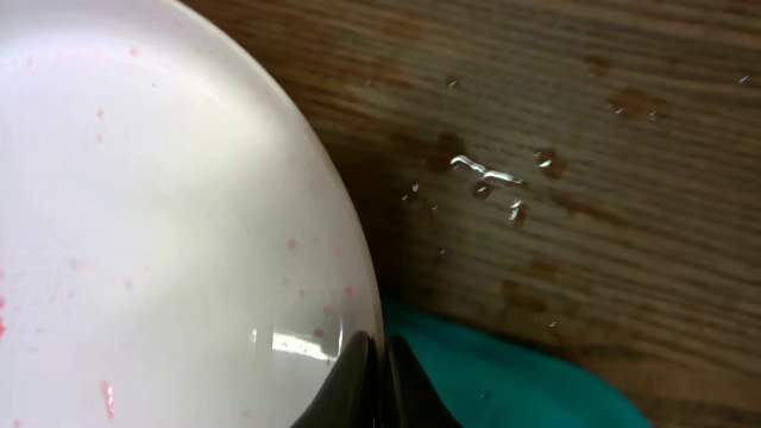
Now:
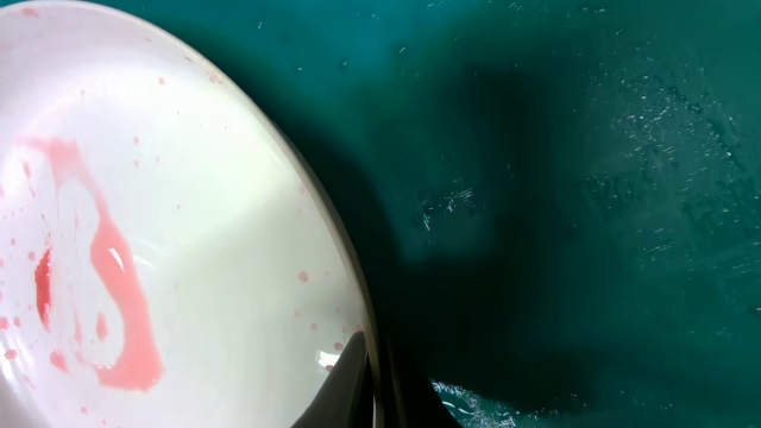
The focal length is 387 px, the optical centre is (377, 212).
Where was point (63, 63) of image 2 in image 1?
out of view
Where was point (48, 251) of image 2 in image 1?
out of view
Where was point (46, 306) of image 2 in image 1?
out of view
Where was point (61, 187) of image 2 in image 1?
out of view
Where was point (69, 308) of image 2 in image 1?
out of view
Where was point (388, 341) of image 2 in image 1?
on the gripper
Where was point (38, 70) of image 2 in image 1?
out of view
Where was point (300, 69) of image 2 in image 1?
out of view
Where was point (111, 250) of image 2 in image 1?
out of view
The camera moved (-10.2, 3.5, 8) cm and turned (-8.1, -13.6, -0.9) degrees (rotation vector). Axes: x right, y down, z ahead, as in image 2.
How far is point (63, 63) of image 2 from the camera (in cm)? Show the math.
In image 1: out of view, so can't triangulate
Estimated depth: about 11.8 cm
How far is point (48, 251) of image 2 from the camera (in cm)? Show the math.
In image 1: out of view, so can't triangulate
Estimated depth: about 13.5 cm
